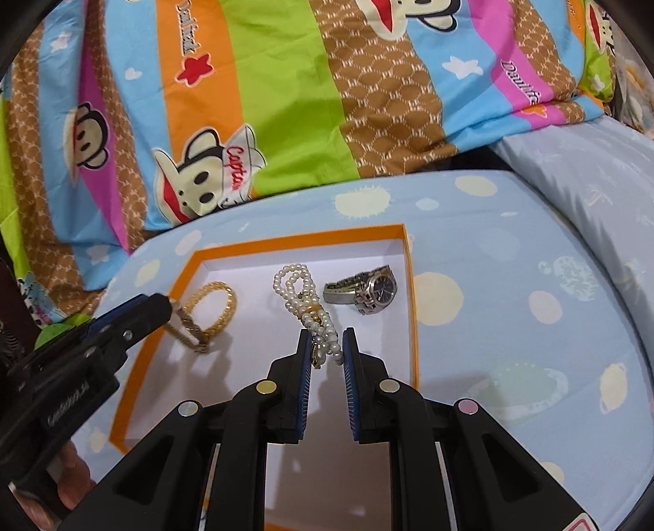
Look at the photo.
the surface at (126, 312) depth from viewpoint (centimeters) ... 10
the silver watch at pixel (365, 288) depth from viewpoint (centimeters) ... 17
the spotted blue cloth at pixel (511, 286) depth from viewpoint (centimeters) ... 16
